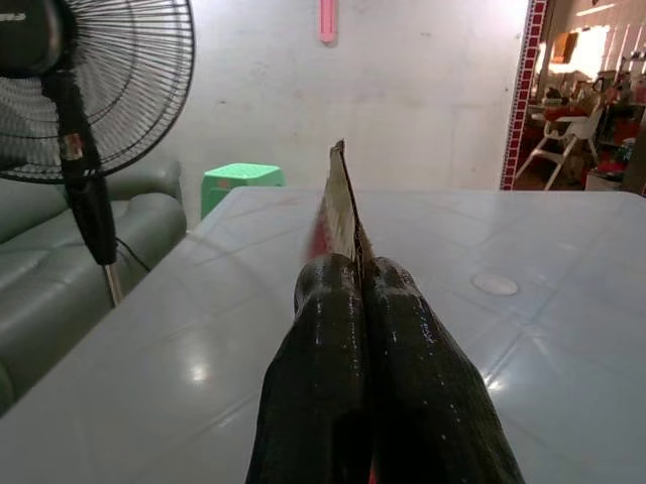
is pixel (116, 333) behind pixel (469, 247) depth-wise
(a) Yes (b) No
Answer: (b)
How far back from the lens is pixel (623, 314)?
(a) 14.7 inches (b) 8.6 inches (c) 25.3 inches
Answer: (a)
How far off is pixel (469, 247) from pixel (385, 356)?
(a) 38.2 inches (b) 19.6 inches
Answer: (b)
How far does pixel (68, 424) lie from the point of view of this shot?
(a) 9.9 inches (b) 5.7 inches (c) 29.4 inches (d) 17.0 inches
Answer: (a)
What's the depth of pixel (511, 297) in this frame?
(a) 25.2 inches (b) 15.8 inches
Answer: (b)
